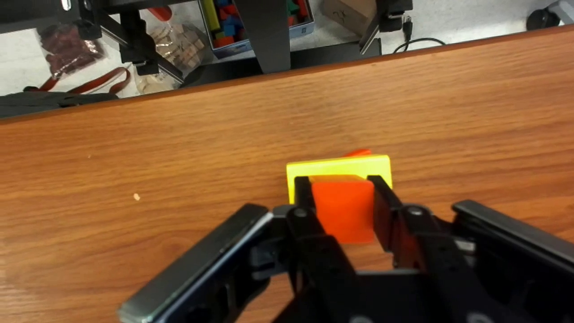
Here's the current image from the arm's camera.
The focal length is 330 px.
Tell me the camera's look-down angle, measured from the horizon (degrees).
88 deg
